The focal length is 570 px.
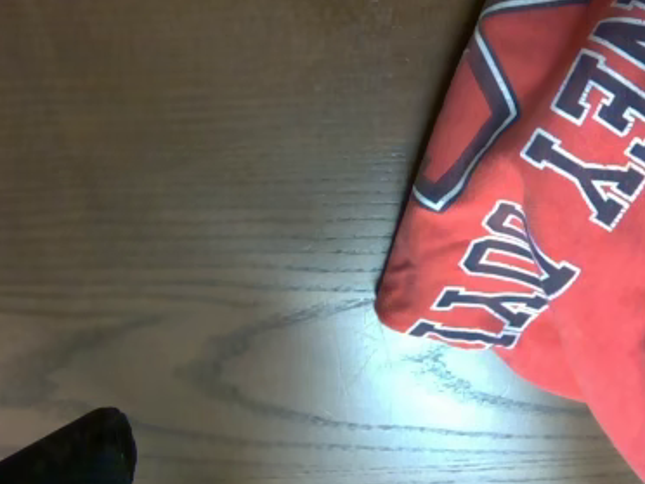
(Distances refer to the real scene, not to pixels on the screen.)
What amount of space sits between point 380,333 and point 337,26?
0.142 meters

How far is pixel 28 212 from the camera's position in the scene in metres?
0.276

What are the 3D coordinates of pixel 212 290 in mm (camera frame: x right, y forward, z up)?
(-51, 278, -23)

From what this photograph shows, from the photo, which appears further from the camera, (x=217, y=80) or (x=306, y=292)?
(x=306, y=292)

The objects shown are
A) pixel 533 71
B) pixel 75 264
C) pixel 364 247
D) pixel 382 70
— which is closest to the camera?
pixel 533 71

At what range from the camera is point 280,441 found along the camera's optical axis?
30.1 centimetres

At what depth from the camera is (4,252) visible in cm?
28.4

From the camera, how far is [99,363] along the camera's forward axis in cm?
29.9

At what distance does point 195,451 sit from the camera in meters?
0.310

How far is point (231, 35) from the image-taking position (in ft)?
0.785

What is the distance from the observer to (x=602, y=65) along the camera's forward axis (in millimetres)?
177

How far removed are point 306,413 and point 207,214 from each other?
114mm

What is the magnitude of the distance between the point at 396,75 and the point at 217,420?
7.69 inches

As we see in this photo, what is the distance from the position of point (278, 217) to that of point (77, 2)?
12.0 centimetres

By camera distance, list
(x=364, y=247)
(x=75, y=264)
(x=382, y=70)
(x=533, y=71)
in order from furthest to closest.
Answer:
(x=75, y=264) > (x=364, y=247) > (x=382, y=70) > (x=533, y=71)

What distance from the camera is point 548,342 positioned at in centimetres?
23.4

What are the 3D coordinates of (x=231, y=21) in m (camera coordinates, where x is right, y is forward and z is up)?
(-0.037, 0.237, 0.091)

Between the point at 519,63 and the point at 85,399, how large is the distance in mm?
265

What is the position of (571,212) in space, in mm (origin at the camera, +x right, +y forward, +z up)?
(90, 194, 11)

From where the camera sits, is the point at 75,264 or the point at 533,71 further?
the point at 75,264

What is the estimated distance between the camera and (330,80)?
24.0 centimetres

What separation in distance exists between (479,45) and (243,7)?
0.097 metres

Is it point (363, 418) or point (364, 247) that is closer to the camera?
point (364, 247)
